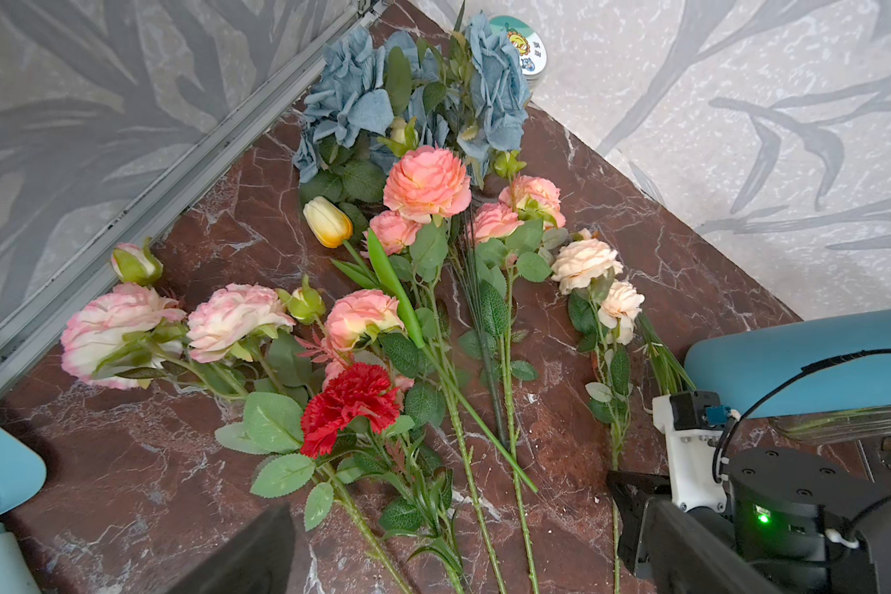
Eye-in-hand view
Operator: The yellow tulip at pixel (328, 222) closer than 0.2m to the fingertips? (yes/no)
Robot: no
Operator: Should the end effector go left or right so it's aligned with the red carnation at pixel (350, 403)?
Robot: left
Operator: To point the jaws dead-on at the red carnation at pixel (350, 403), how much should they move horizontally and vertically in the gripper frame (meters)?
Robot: left: 0.079m, down: 0.066m
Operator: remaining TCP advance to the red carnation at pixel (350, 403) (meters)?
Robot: 0.127m
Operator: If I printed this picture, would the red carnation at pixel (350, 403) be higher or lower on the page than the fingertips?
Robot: higher
